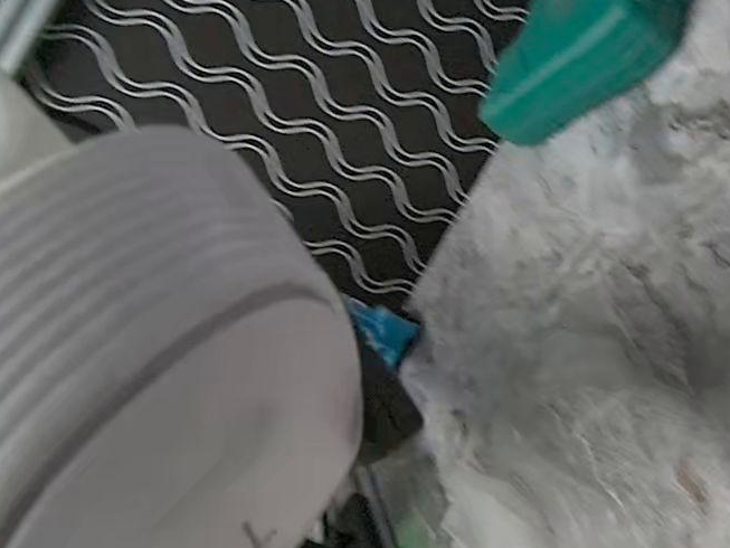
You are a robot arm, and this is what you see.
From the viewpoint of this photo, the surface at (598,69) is 52.4 cm away.
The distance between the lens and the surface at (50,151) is 18.4 cm.
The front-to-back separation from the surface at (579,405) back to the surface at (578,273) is 6.3 cm.
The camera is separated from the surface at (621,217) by 46.7 cm.
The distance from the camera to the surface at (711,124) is 42.1 cm.
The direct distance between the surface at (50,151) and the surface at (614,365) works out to 31.3 cm.
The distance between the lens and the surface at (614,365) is 40.5 cm.
